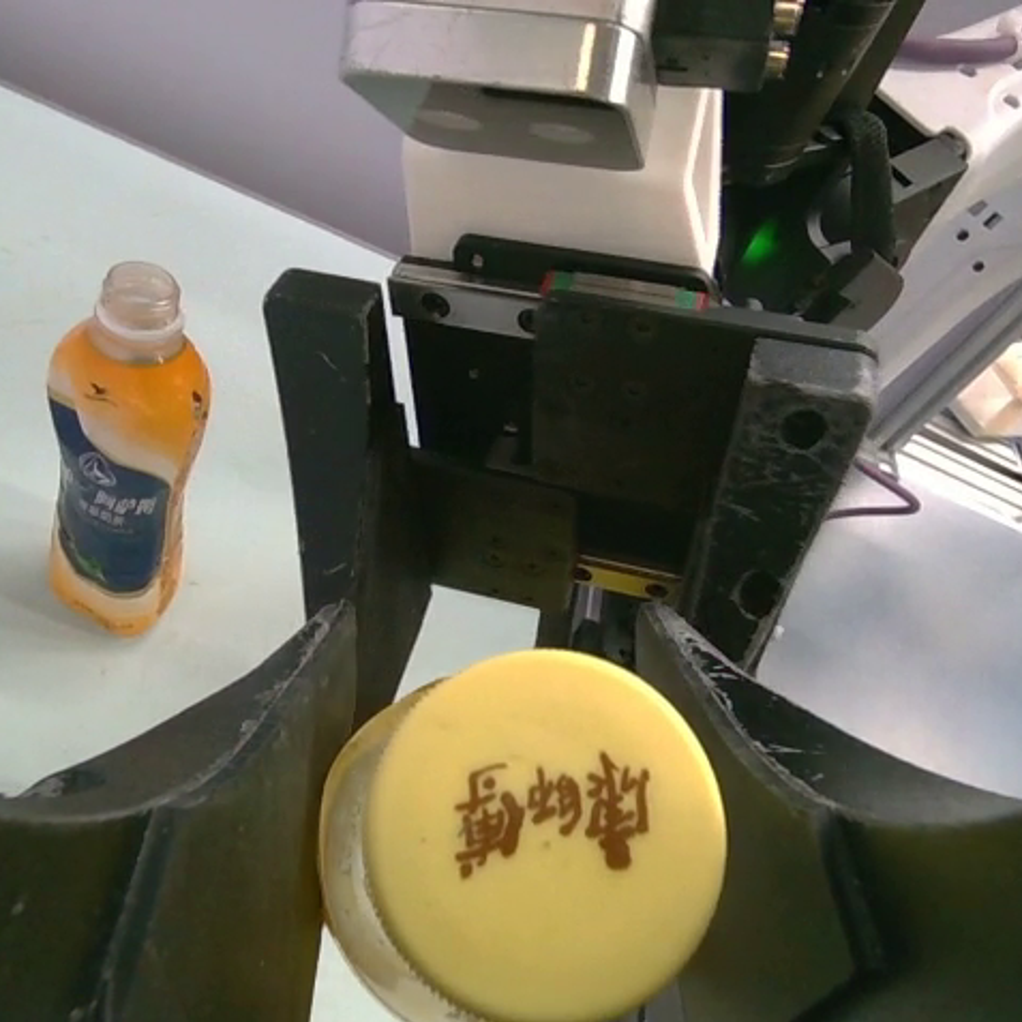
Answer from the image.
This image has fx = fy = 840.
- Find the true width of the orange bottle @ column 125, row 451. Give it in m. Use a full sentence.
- The breadth of the orange bottle @ column 125, row 451 is about 0.056 metres.
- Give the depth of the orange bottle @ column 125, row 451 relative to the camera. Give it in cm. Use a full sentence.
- From where the picture was taken, the orange bottle @ column 125, row 451 is about 33.5 centimetres away.
